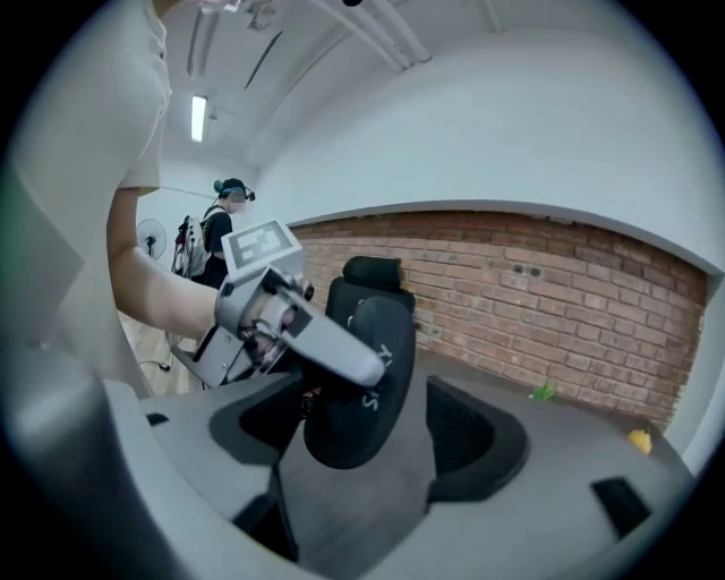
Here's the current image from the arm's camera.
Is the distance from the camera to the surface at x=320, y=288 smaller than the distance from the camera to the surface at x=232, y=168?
yes
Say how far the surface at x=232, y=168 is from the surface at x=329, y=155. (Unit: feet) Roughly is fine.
11 ft
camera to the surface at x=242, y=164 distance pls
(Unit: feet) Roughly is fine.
9 ft
